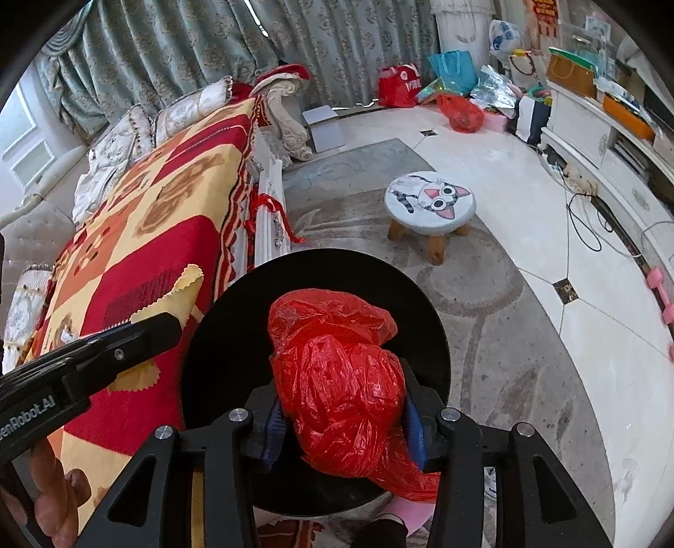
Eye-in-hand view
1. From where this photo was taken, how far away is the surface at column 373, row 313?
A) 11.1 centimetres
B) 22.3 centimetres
A) 11.1 centimetres
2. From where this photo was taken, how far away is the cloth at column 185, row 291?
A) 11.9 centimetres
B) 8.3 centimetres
A) 11.9 centimetres
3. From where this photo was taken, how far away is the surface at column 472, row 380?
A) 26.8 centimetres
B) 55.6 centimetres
B) 55.6 centimetres
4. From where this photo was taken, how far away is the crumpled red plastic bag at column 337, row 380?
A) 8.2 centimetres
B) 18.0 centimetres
A) 8.2 centimetres
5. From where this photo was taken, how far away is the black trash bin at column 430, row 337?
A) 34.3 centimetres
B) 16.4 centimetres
B) 16.4 centimetres
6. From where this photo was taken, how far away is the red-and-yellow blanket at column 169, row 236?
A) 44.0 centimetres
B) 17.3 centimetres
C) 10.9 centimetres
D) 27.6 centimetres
D) 27.6 centimetres
